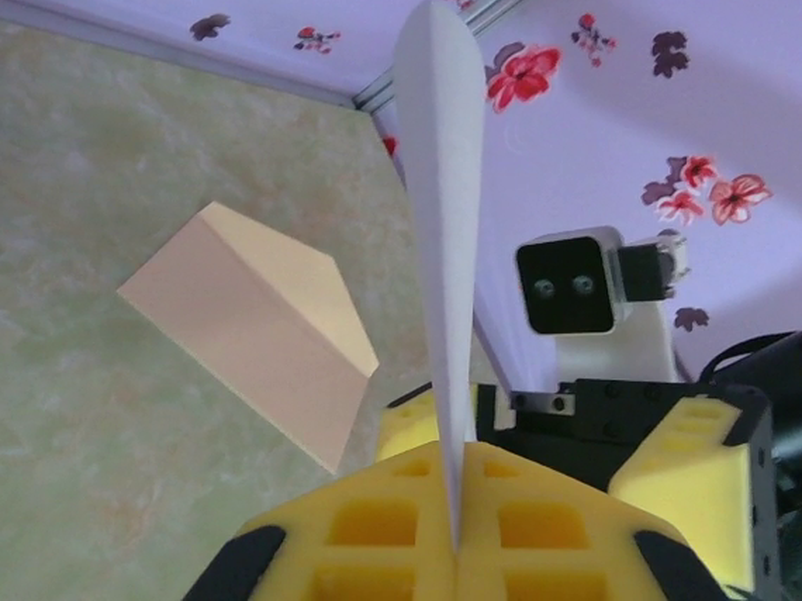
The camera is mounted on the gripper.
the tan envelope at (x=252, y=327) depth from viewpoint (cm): 46
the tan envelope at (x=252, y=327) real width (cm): 22
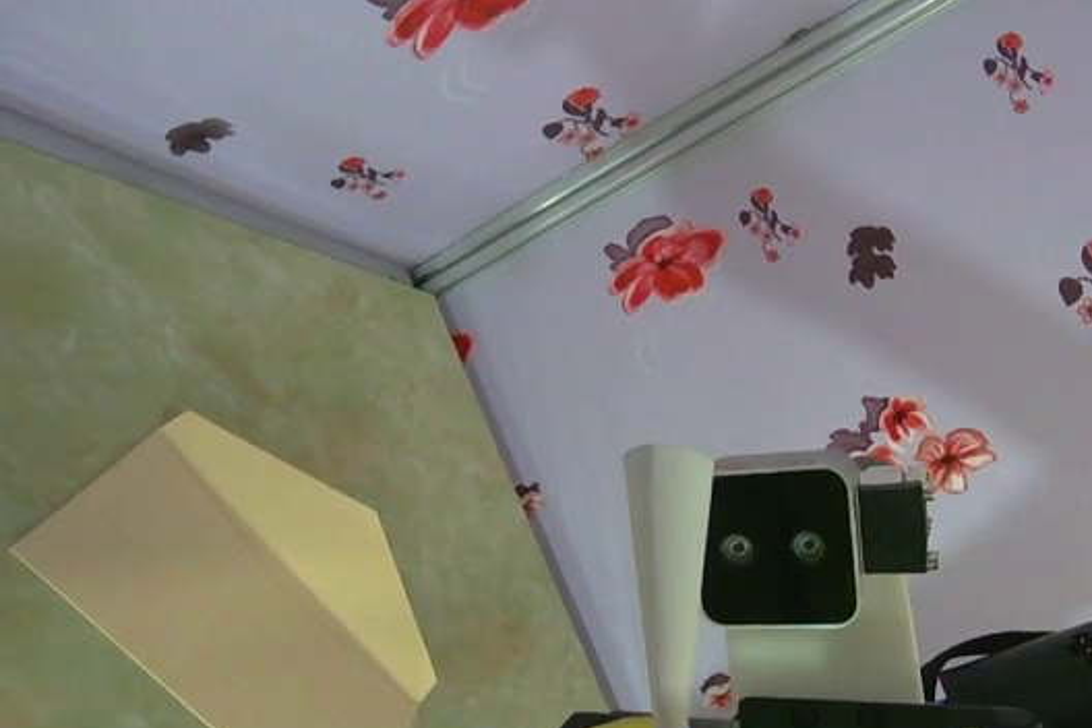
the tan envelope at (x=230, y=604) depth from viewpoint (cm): 41
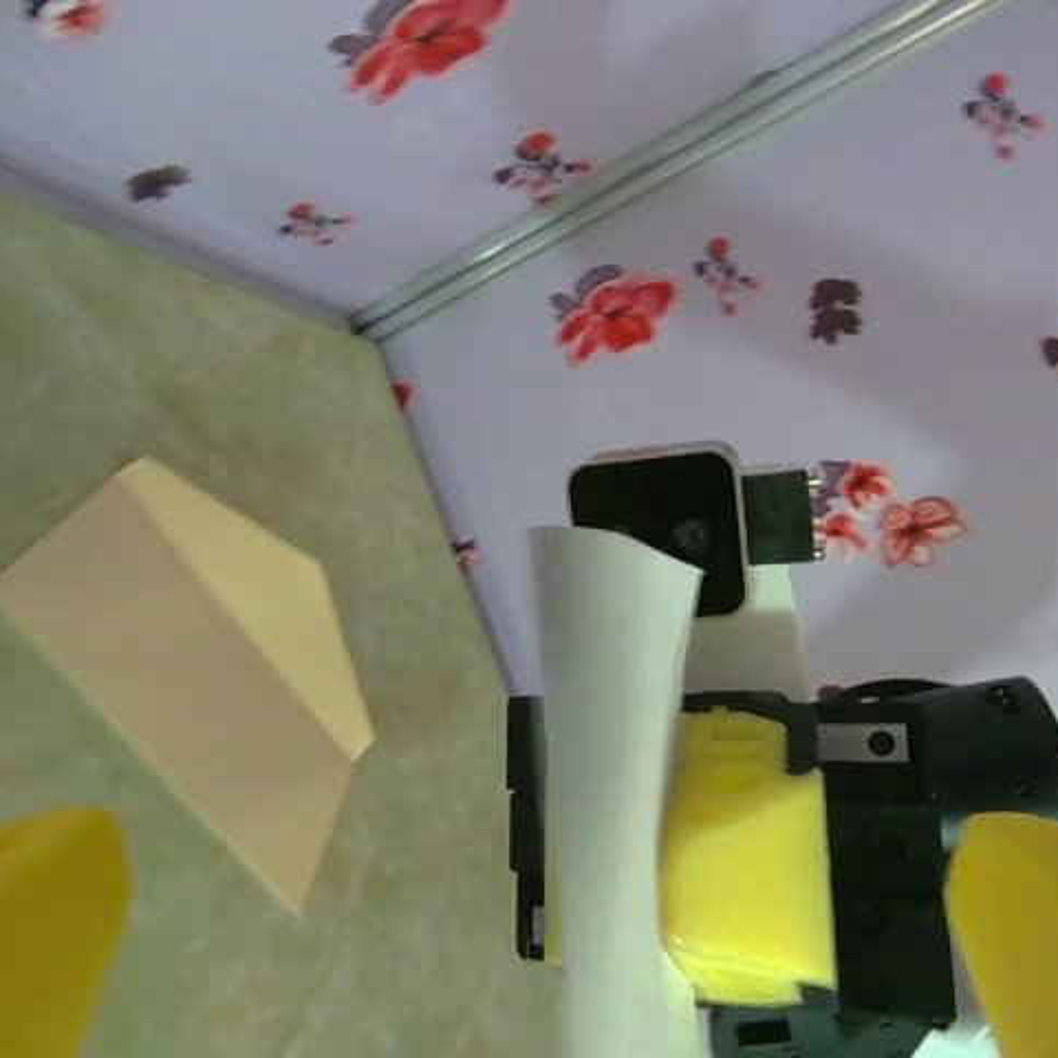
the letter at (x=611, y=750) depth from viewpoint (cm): 13
